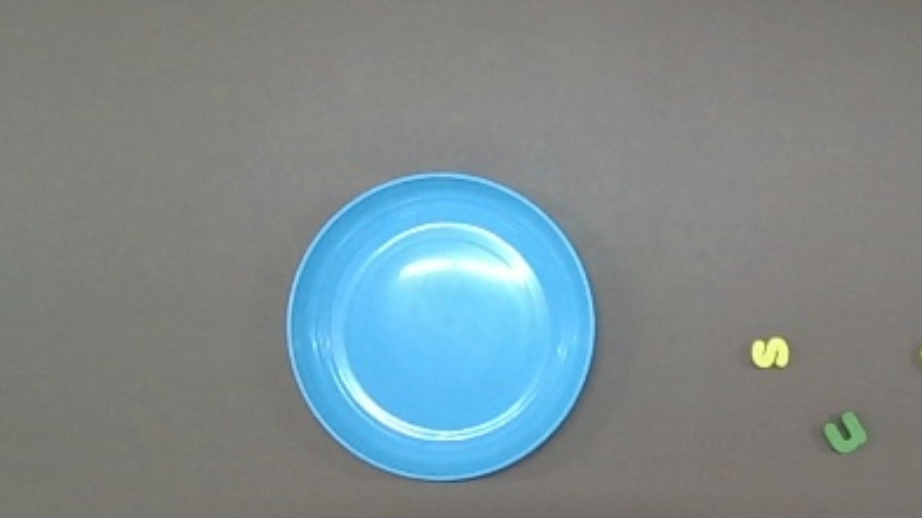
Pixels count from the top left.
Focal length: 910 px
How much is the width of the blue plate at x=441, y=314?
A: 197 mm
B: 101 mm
A
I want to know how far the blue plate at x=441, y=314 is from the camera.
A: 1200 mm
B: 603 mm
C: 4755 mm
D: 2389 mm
B
